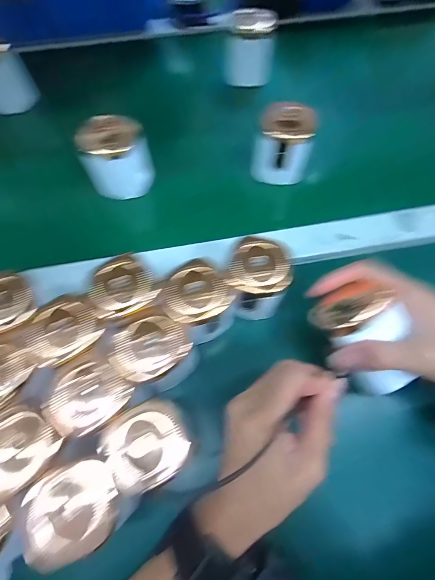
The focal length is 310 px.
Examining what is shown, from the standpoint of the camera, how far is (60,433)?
21.6 cm

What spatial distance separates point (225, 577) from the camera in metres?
0.201

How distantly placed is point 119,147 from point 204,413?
28.3 centimetres

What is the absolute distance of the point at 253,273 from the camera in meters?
0.261

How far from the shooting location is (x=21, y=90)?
17.39 inches

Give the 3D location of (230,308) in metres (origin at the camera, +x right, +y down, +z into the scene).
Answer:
(0.013, 0.020, 0.318)

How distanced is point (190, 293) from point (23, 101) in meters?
0.426

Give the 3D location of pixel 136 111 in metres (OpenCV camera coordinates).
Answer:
(-0.174, -0.382, 0.661)

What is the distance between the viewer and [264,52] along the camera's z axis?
0.439 meters

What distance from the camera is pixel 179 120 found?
0.683 meters

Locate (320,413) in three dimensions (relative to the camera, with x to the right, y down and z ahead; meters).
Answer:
(0.072, 0.086, 0.216)

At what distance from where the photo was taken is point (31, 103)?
0.459 meters

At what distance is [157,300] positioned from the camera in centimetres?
25.7

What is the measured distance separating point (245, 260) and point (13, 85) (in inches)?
17.24

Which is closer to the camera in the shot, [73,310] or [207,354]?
[73,310]

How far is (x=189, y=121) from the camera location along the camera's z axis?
0.681m

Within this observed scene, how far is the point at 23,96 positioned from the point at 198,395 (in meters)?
0.486

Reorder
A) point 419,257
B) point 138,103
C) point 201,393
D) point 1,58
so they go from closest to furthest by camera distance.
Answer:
point 201,393 → point 1,58 → point 138,103 → point 419,257

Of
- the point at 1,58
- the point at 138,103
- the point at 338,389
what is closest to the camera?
the point at 338,389

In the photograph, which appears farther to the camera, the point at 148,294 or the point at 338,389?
the point at 148,294

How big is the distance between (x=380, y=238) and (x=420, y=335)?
0.503 feet

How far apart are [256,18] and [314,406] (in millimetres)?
484
